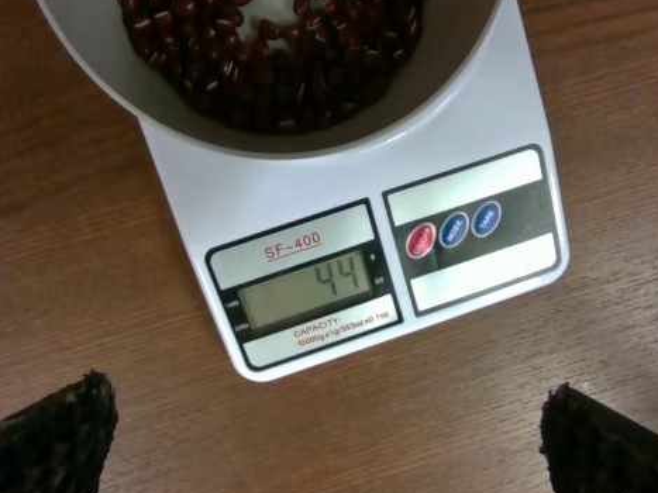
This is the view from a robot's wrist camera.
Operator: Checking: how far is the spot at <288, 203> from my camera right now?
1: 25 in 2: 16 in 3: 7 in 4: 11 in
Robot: 3
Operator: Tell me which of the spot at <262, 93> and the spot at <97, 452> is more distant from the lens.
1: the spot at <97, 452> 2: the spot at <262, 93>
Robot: 2
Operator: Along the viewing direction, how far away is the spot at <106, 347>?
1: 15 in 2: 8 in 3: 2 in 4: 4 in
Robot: 2
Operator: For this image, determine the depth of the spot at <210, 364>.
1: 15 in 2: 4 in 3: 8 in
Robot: 3
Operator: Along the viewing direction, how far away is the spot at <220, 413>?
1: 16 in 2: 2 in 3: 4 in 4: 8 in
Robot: 4
